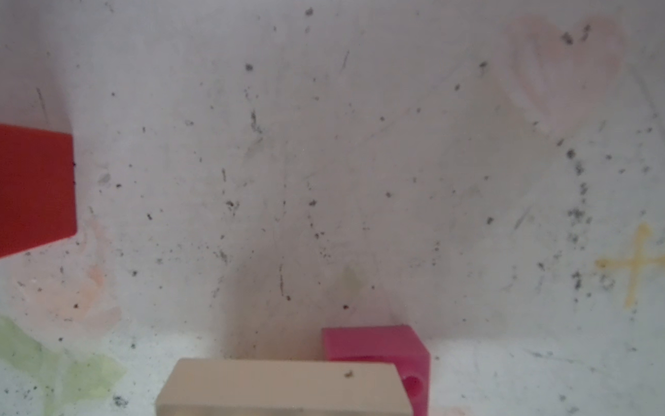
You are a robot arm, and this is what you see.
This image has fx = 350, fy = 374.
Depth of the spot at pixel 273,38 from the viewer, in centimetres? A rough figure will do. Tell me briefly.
The depth of the spot at pixel 273,38 is 11 centimetres.
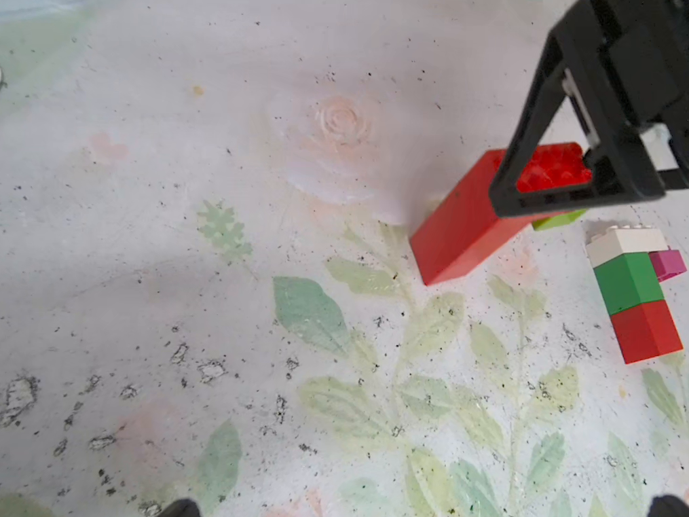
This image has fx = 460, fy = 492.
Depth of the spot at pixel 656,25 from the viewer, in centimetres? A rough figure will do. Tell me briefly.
The depth of the spot at pixel 656,25 is 13 centimetres.
